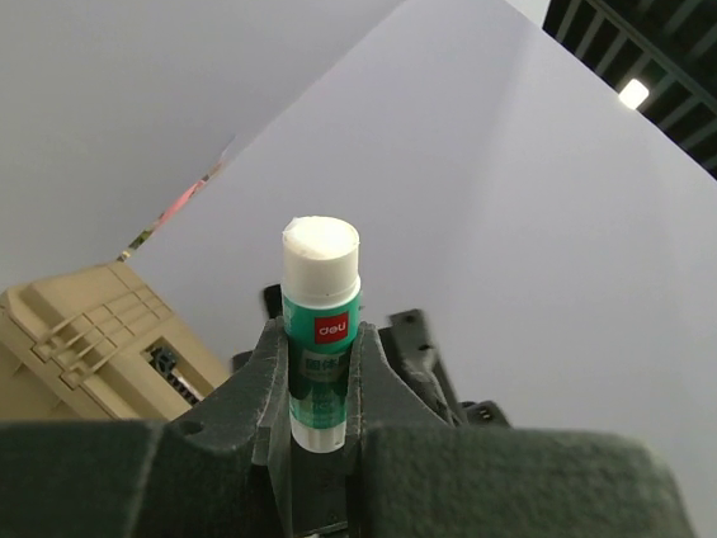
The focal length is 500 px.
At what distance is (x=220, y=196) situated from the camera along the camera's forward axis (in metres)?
0.893

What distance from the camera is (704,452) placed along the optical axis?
0.711m

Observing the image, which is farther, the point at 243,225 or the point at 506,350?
the point at 243,225

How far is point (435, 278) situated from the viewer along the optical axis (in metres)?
0.803

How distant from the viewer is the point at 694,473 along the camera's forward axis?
0.712 metres

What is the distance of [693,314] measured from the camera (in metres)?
0.728

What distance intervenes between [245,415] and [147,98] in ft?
2.278

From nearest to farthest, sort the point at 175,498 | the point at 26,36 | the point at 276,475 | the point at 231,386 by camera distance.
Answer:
the point at 175,498, the point at 276,475, the point at 231,386, the point at 26,36

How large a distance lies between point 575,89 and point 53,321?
791 mm

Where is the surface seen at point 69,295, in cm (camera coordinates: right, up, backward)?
(-31.7, -2.8, -53.5)

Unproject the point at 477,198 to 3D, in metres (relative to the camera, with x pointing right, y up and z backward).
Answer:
(0.191, 0.113, -0.801)

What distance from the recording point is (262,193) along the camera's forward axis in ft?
2.872

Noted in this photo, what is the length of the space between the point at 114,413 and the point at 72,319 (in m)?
0.107

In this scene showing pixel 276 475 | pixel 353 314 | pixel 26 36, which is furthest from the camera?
pixel 26 36

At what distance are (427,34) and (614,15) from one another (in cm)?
218.6

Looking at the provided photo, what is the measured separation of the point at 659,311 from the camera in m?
0.737

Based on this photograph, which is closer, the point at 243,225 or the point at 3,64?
the point at 3,64

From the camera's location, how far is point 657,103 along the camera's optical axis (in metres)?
2.713

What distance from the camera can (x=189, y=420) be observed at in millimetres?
76

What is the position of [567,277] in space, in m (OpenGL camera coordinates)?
(0.321, -0.013, -0.766)

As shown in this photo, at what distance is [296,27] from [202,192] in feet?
1.086

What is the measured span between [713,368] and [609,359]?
139mm

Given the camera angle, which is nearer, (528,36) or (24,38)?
(24,38)
